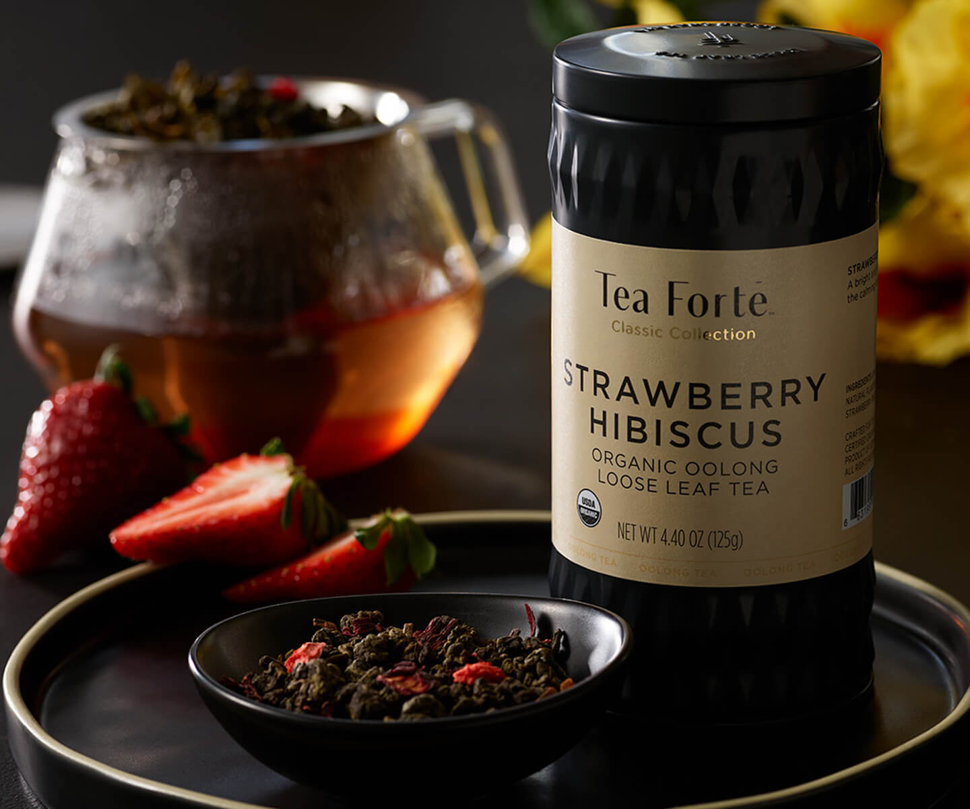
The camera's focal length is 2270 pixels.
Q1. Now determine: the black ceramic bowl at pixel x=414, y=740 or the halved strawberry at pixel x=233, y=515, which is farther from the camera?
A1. The halved strawberry

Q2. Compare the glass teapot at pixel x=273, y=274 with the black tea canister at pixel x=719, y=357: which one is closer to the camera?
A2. The black tea canister

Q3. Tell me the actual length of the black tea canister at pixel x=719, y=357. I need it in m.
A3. 0.154m

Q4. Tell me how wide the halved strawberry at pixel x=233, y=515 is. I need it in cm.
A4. 2.7cm

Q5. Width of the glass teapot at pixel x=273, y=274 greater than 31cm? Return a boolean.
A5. False

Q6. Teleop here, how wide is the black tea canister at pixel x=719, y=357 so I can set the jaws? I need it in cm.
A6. 7.0cm

